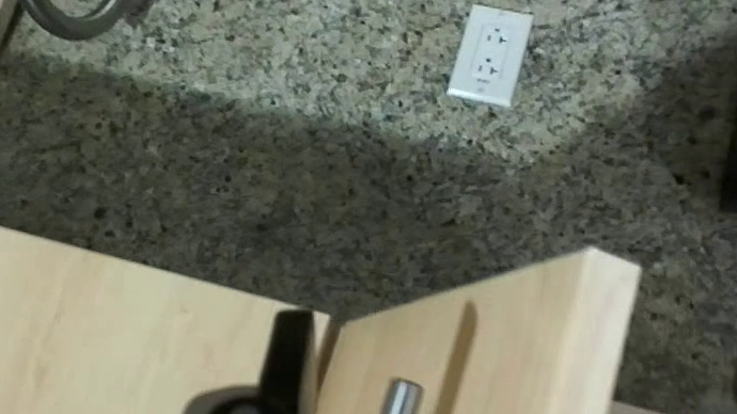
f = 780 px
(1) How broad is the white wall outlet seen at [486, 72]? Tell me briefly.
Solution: 0.066 metres or so.
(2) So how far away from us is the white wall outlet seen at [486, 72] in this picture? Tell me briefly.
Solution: Somewhere near 0.833 metres.
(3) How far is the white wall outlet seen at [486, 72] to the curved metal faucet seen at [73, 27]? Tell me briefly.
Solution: Roughly 0.420 metres.
